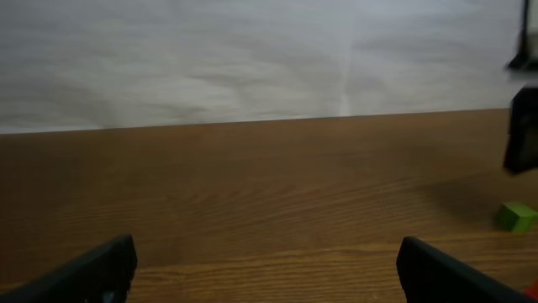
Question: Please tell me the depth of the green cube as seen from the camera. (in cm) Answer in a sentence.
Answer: The green cube lies at roughly 32.9 cm from the camera.

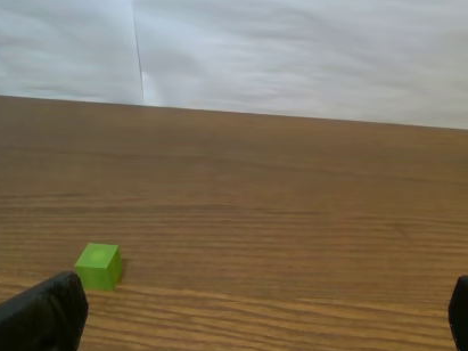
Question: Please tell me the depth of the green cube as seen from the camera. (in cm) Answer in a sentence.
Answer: The green cube lies at roughly 30.5 cm from the camera.

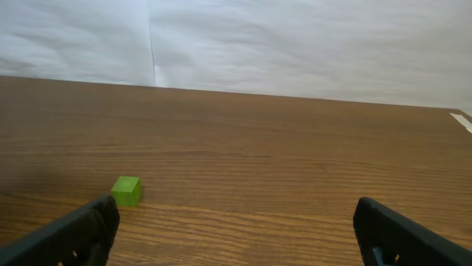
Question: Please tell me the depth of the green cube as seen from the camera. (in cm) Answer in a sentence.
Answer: The green cube lies at roughly 30.5 cm from the camera.

